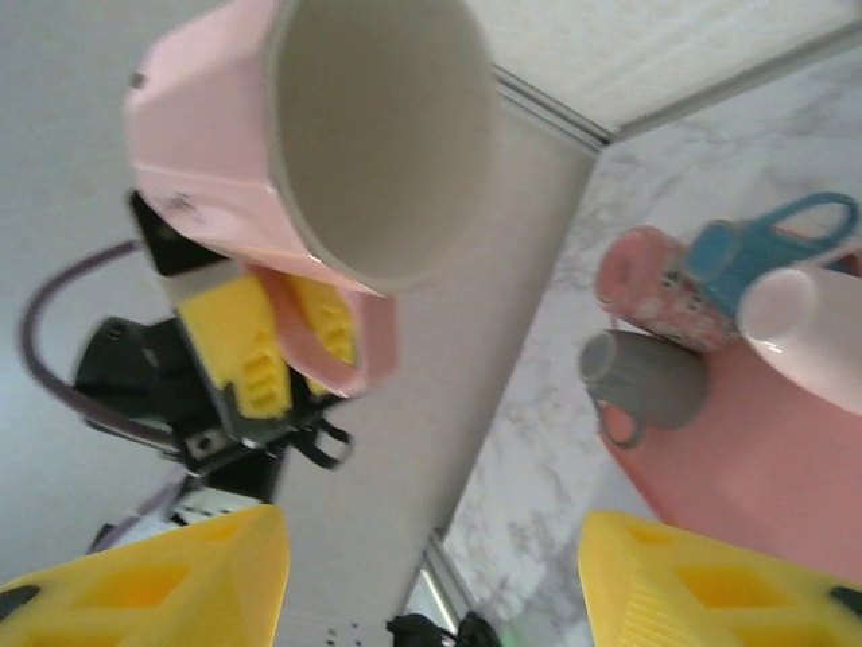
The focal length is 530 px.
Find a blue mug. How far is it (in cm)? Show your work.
Position in the image: (729, 255)
Edge pixels: (700, 287), (829, 193)
Size in the image = sqrt((829 - 700)^2 + (287 - 193)^2) = 160 px
Actual size: about 11.8 cm
Depth = focal length * actual size / size in the image = 530 * 11.8 / 160 = 39.1 cm
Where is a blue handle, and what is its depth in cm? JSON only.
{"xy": [768, 221], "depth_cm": 39.1}
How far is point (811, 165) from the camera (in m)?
0.48
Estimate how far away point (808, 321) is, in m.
0.31
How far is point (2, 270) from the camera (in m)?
0.69
